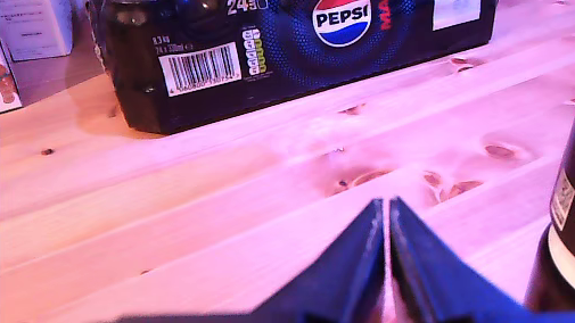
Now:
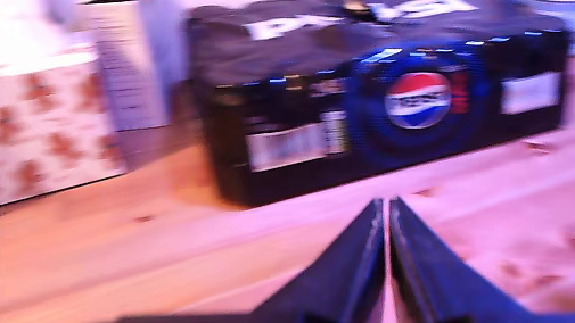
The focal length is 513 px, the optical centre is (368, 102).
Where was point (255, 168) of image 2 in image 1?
[168, 93]
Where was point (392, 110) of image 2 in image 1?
[315, 28]
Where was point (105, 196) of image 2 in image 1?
[5, 129]
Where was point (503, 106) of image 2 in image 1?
[431, 21]
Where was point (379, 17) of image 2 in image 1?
out of view
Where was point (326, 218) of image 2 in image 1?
[248, 141]
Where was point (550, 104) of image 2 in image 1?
[476, 18]
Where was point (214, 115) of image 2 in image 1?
[115, 34]
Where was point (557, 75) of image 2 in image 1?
out of view
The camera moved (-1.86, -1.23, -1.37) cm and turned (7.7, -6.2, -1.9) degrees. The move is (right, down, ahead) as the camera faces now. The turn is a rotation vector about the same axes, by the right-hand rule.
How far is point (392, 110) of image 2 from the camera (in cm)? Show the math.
Same point in image 1: (315, 28)
Lens distortion: small
With the camera's turn undone = (315, 28) rotated by (-7.7, 6.2, 1.9) degrees = (372, 97)
Parallax in x = 372 - 392 = -20 px
Pixels from centre = 372 - 368 = 4 px
Depth = (focal length * move right - pixels from centre * move ahead) / parallax = (513 * (-1.86) - 4 * (-1.37)) / (-20) = (-954.18 - (-5.48)) / (-20) = -948.7 / (-20) = 47.4 cm
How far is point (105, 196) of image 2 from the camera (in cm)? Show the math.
Same point in image 1: (5, 129)
Lens distortion: small
With the camera's turn undone = (5, 129) rotated by (-7.7, 6.2, 1.9) degrees = (77, 184)
Parallax in x = 77 - 105 = -28 px
Pixels from centre = 77 - 368 = -291 px
Depth = (focal length * move right - pixels from centre * move ahead) / parallax = (513 * (-1.86) - (-291) * (-1.37)) / (-28) = (-954.18 - 398.67) / (-28) = -1352.85 / (-28) = 48.3 cm
